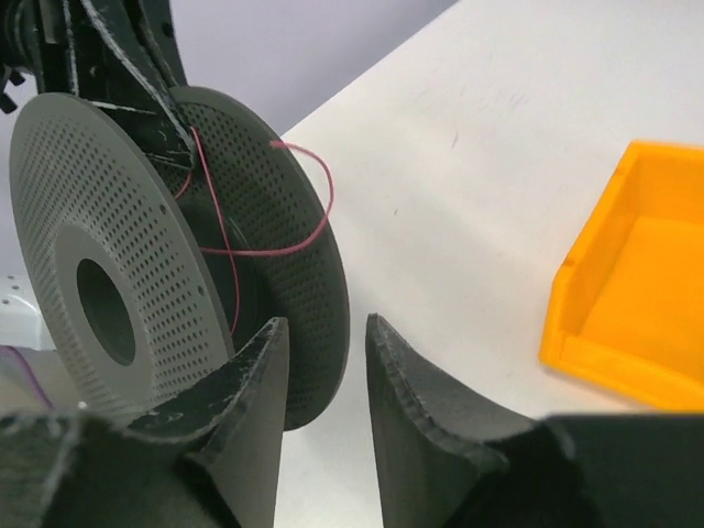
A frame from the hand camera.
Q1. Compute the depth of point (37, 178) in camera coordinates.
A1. 8.6 inches, roughly.

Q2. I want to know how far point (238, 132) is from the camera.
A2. 8.5 inches, roughly.

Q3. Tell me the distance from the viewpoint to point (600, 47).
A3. About 22.5 inches from the camera.

